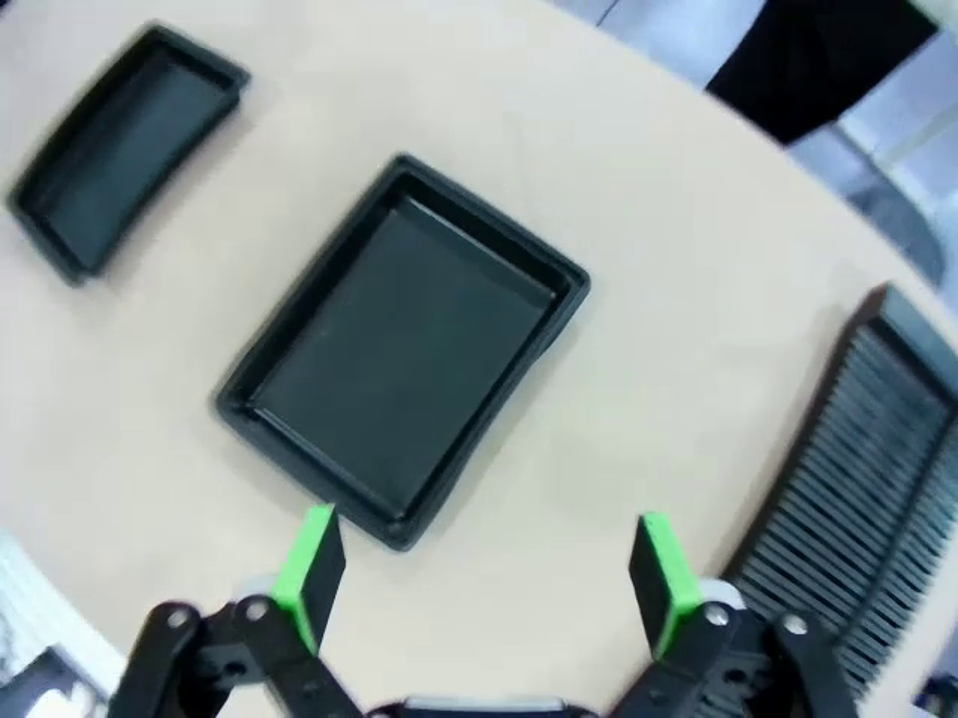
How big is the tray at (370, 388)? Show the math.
Actual span: about 18.6 cm
Edges: (305, 484), (494, 211)
Span in the image = sqrt((494 - 305)^2 + (484 - 211)^2) = 332 px
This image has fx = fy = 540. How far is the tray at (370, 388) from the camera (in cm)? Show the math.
Depth = focal length * actual span / span in the image = 540 * 18.6 / 332 = 30.3 cm
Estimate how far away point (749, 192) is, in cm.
33.8
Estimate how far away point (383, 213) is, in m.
0.315
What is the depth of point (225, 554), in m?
0.298
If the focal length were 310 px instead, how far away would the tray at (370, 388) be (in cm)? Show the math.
Depth = focal length * actual span / span in the image = 310 * 18.6 / 332 = 17.4 cm
